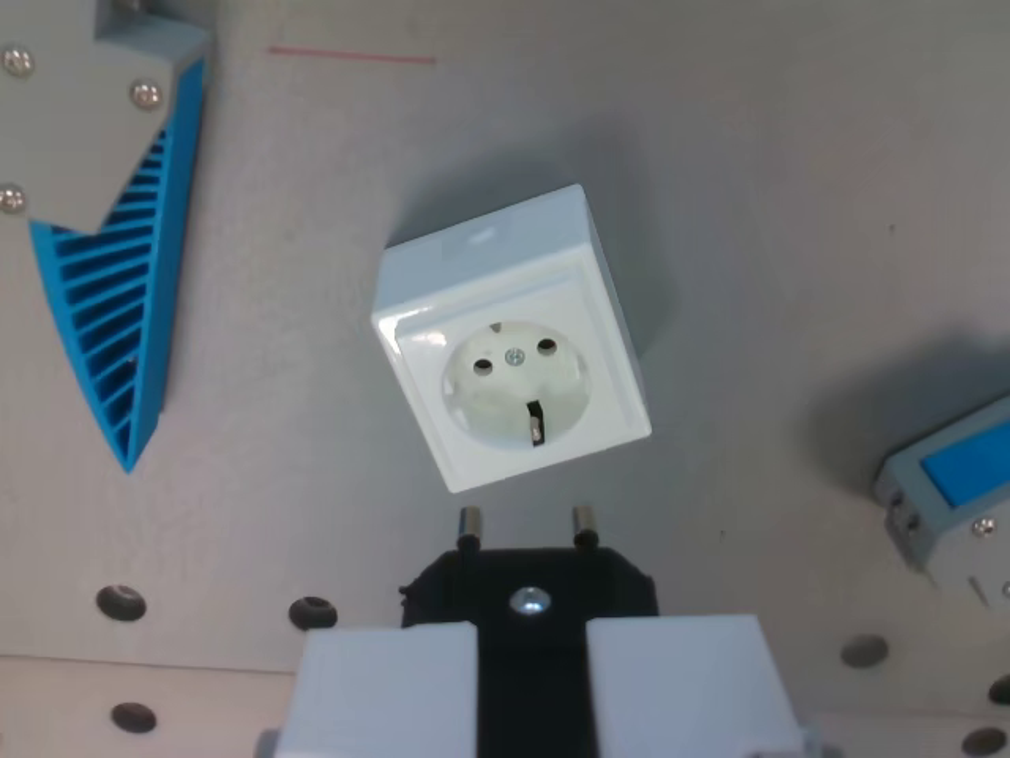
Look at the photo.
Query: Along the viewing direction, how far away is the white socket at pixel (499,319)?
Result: 0.244m
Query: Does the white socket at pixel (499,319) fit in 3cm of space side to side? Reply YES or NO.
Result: NO
